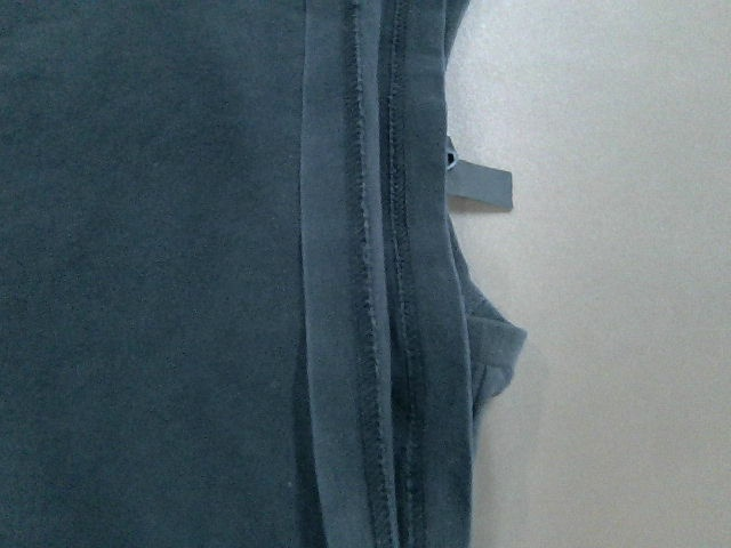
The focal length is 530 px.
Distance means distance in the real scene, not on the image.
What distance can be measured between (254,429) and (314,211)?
76 millimetres

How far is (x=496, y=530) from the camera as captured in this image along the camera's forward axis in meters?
0.18

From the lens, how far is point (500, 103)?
21.6cm

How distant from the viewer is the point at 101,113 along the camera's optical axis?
7.56 inches

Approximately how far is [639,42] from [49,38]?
24.5 cm

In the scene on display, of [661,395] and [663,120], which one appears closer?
[661,395]

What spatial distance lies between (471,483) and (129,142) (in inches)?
6.61

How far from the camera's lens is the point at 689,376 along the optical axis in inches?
8.19

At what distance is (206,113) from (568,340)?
0.16 m

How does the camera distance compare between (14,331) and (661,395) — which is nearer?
(14,331)

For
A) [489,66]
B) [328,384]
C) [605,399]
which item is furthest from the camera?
[489,66]

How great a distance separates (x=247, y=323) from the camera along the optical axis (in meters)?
0.18

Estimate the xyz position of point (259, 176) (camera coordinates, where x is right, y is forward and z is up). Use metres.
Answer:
(-0.038, 0.190, 0.034)

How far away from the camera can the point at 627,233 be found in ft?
0.71

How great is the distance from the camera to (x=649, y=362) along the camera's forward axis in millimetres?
206

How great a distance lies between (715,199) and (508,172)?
96 millimetres

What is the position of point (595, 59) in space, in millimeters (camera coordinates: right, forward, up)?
(100, 231, 93)

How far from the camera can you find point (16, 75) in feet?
0.62

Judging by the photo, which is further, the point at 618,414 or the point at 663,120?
the point at 663,120

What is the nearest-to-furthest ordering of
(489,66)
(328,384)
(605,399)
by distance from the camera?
(328,384), (605,399), (489,66)

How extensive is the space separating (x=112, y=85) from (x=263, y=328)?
0.11 metres

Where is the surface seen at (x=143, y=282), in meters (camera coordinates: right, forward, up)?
(-0.076, 0.180, -0.004)

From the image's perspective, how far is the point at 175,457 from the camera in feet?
0.56
